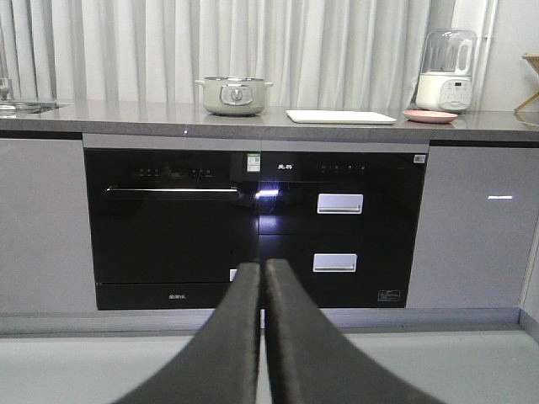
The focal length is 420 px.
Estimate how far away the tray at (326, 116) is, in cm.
154.9
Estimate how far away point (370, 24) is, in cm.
188.9
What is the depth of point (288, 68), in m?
1.93
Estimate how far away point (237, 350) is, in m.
0.07
